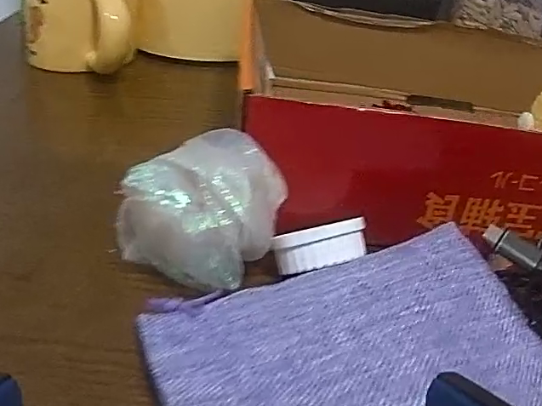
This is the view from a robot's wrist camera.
The shiny plastic bag seen at (198, 211) vs the yellow mug: which one is larger in actual size?

The yellow mug

The shiny plastic bag seen at (198, 211) is the goal; which way does the yellow mug move relative to the camera: farther or closer?

Closer

With the shiny plastic bag seen at (198, 211) as reference, answer right or left: where is the purple drawstring bag seen at (293, 384) in the image?

Right

From the camera's view, compared with the purple drawstring bag seen at (293, 384), is the yellow mug right or left?

Left

Relative to the purple drawstring bag seen at (293, 384), is the yellow mug farther from or closer to the camera?

Farther

